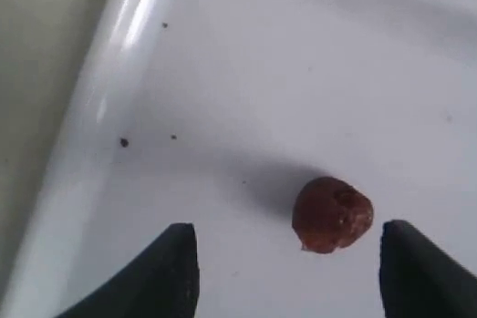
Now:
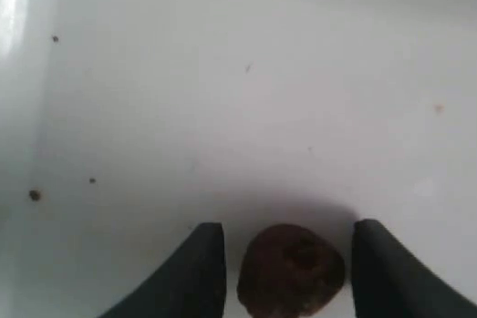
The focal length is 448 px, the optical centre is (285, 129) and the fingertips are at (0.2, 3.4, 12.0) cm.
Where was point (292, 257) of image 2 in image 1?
[337, 198]
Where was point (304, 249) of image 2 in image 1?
[345, 194]
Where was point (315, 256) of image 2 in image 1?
[353, 200]
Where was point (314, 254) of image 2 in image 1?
[353, 198]
